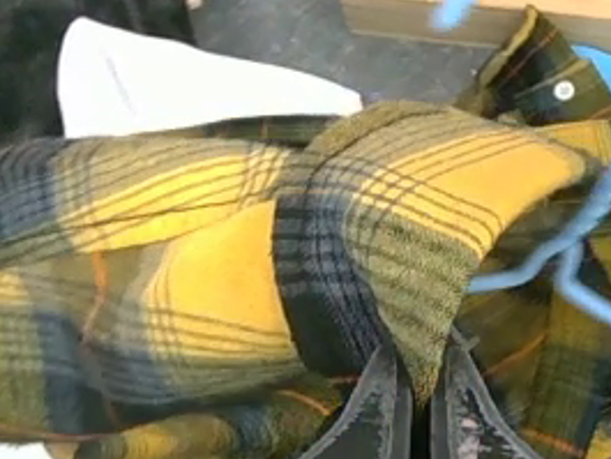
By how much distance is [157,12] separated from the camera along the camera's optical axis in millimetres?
528

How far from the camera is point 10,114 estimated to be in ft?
1.611

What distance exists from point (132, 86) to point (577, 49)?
0.284m

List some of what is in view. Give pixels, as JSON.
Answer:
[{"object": "plaid cloth", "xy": [148, 250]}]

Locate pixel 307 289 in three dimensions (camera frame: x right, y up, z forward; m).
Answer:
(0.001, -0.009, 0.140)

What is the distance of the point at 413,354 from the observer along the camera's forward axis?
4.84 inches

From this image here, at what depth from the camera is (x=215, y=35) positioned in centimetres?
66.2

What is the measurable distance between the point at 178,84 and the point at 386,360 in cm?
37.9

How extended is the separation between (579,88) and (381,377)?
0.466 metres

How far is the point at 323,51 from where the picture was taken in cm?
63.9

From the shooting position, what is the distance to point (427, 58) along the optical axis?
620mm

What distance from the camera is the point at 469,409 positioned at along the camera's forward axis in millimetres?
110

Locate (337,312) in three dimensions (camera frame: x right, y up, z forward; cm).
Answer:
(0.5, -1.3, 13.9)

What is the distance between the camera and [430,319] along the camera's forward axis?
12.1cm
